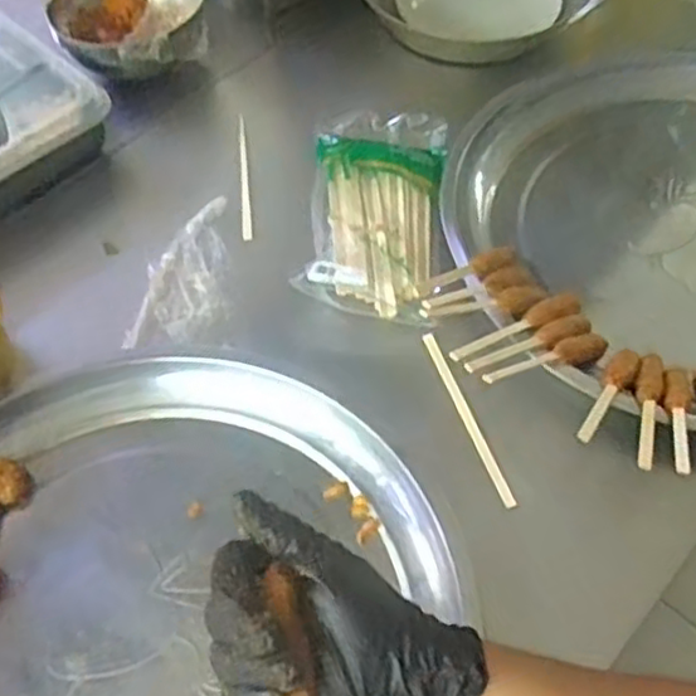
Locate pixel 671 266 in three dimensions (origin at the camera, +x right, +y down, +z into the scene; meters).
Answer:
(0.333, -0.084, 0.834)

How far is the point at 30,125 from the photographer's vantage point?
890mm

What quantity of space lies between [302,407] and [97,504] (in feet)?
0.61

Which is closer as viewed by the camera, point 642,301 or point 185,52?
point 642,301

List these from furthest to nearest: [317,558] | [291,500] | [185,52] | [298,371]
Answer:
[185,52] → [298,371] → [291,500] → [317,558]

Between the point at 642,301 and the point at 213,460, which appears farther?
the point at 642,301

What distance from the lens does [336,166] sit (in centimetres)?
85.2

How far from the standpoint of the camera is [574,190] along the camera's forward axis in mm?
883

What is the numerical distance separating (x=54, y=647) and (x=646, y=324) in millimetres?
606

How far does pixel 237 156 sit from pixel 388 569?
483 mm

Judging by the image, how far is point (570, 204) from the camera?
886 millimetres

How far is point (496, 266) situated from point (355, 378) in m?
0.17

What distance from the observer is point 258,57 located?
1.01m

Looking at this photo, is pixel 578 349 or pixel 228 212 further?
pixel 228 212

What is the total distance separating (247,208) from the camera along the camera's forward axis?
0.85 m

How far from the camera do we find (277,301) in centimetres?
79.9

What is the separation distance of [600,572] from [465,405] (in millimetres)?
177

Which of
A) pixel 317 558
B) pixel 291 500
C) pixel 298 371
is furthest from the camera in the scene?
pixel 298 371

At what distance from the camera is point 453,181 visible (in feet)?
2.66

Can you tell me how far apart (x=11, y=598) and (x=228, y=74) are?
25.32 inches

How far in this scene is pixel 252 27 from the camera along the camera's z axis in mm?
1063

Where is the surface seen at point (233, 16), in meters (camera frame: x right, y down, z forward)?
(-0.148, -0.429, 1.069)

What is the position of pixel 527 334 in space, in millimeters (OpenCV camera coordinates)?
(154, -12, 697)
